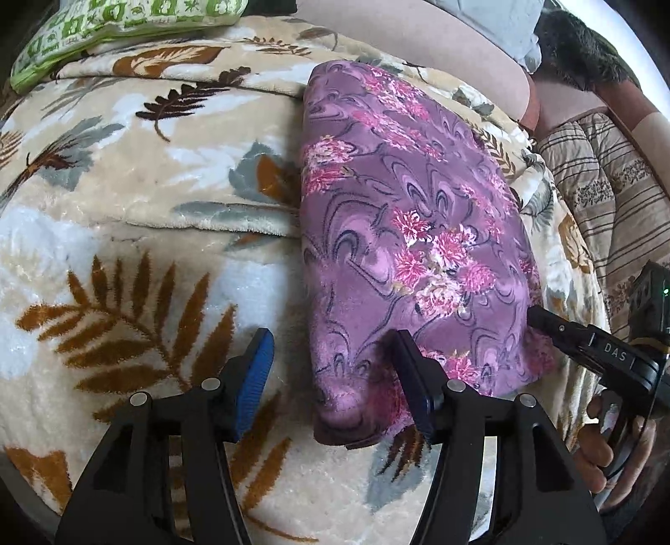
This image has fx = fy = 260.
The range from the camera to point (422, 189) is 5.5 inches.
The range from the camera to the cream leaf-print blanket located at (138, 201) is 4.7 inches.
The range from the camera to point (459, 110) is 14.5 inches.
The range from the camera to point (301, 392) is 4.5 inches.
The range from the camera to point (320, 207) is 4.7 inches.
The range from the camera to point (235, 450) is 3.6 inches.
